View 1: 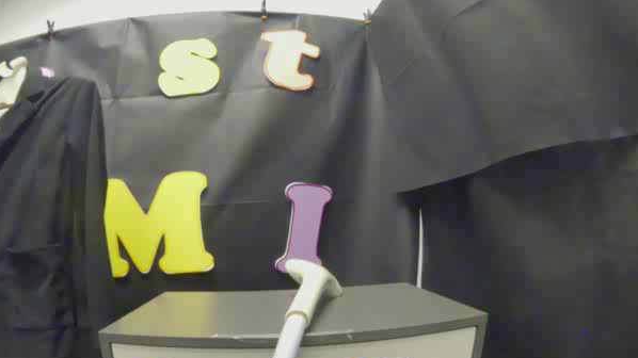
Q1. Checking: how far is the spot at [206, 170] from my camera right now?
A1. 0.930 m.

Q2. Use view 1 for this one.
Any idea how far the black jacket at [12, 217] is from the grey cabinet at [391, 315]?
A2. That's roughly 0.617 m.

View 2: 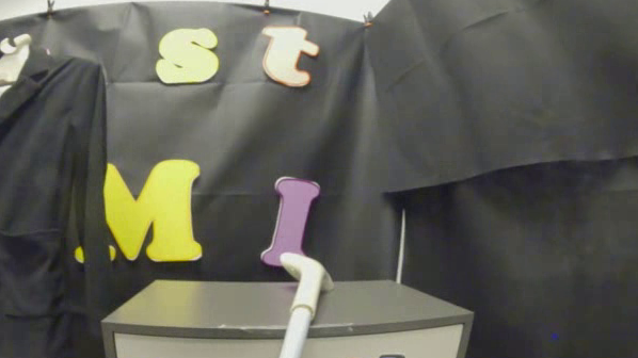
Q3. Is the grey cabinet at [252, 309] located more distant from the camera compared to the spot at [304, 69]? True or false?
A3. false

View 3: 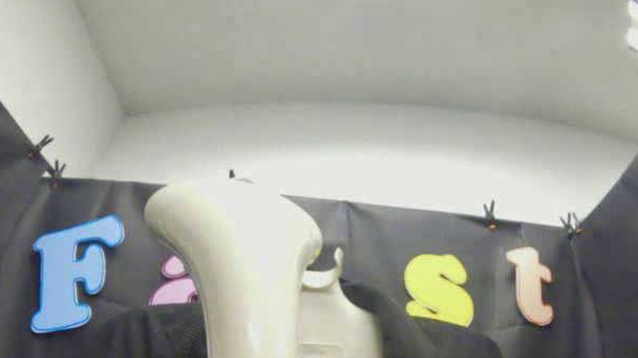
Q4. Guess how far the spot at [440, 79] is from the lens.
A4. I'd estimate 1.752 m.

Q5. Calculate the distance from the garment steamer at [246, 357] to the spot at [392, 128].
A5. Looks like 1.645 m.

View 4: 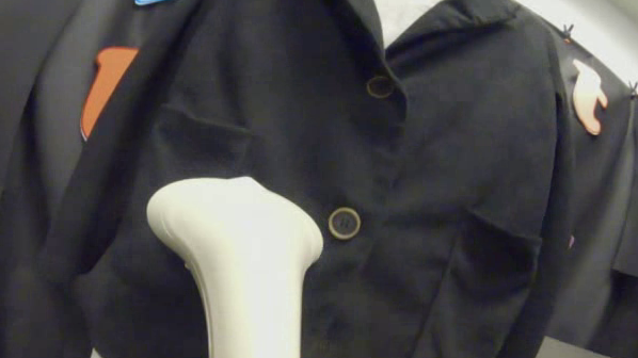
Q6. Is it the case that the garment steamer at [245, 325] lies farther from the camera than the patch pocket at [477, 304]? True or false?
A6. false

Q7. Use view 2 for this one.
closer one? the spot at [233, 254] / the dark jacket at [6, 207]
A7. the dark jacket at [6, 207]

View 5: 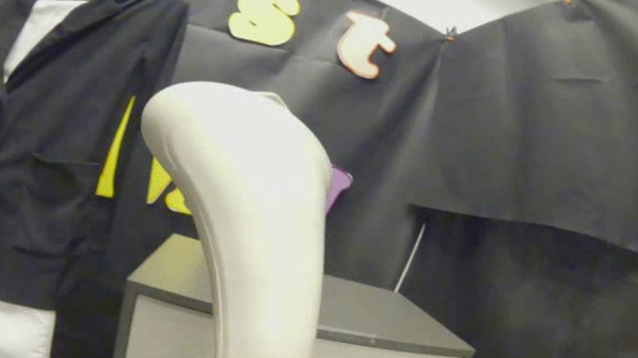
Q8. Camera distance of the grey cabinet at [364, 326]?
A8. Its depth is about 0.438 m.

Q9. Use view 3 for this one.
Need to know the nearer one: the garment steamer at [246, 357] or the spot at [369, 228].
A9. That's the garment steamer at [246, 357].

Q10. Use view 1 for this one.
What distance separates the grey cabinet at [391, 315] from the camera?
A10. About 0.442 m.

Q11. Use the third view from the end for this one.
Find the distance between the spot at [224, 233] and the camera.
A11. About 0.128 m.

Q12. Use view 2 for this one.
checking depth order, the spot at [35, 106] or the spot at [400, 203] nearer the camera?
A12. The spot at [35, 106], it seems.

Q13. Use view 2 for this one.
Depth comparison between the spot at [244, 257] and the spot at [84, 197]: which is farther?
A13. The spot at [244, 257] is the farther one.

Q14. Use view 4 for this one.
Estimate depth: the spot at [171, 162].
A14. Roughly 0.222 m from the viewpoint.

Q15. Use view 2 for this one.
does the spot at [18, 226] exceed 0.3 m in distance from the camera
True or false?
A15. true

